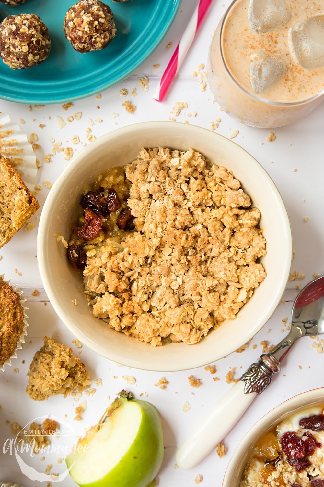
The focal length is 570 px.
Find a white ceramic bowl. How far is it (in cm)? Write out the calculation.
Location: (72, 281)
Edges: (37, 236), (290, 256)
Apparent size = √((290 - 37)² + (256 - 236)²) = 254 px
Physical size ≈ 13.7 cm
Distance = focal length × physical size / apparent size = 570 × 13.7 / 254 = 30.7 cm
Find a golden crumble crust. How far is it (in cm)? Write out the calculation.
Location: (178, 251)
Edges: (139, 339), (216, 165)
Apparent size = √((216 - 139)² + (339 - 165)²) = 190 px
Physical size ≈ 10.4 cm
Distance = focal length × physical size / apparent size = 570 × 10.4 / 190 = 31.2 cm
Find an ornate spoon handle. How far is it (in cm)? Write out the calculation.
Location: (233, 405)
Edges: (179, 466), (299, 330)
Apparent size = √((299 - 179)² + (466 - 330)²) = 181 px
Physical size ≈ 11.0 cm
Distance = focal length × physical size / apparent size = 570 × 11.0 / 181 = 34.6 cm
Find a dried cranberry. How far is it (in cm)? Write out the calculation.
Location: (89, 226)
Edges: (83, 239), (95, 213)
Apparent size = √((95 - 83)² + (239 - 213)²) = 29 px
Physical size ≈ 1.6 cm
Distance = focal length × physical size / apparent size = 570 × 1.6 / 29 = 31.4 cm
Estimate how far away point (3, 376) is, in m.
0.36
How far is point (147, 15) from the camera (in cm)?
34.2
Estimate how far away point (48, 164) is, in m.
0.35
